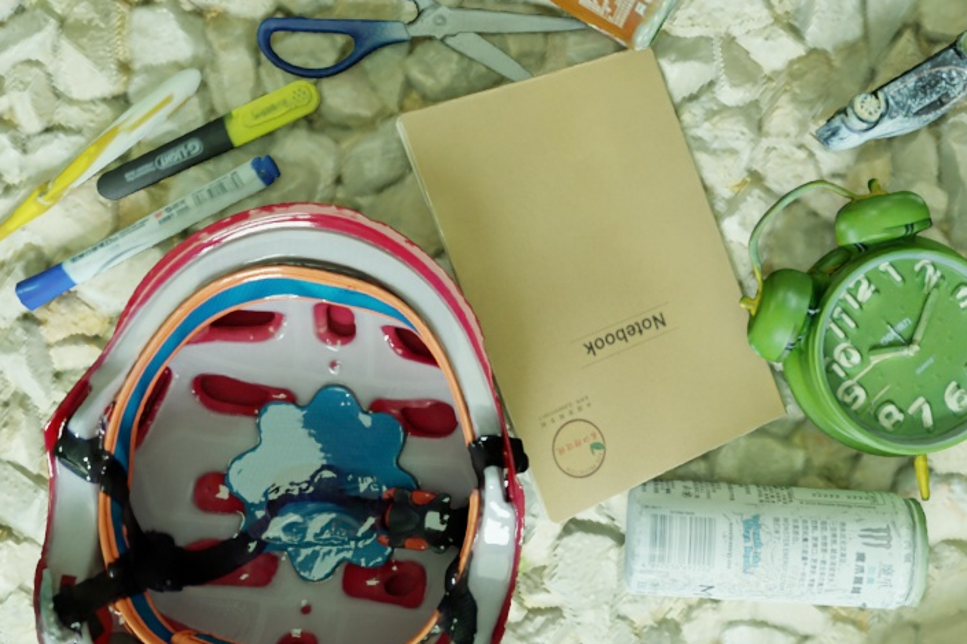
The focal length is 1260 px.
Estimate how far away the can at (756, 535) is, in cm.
63.5
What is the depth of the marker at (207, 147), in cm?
64.7
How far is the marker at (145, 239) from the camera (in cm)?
64.6
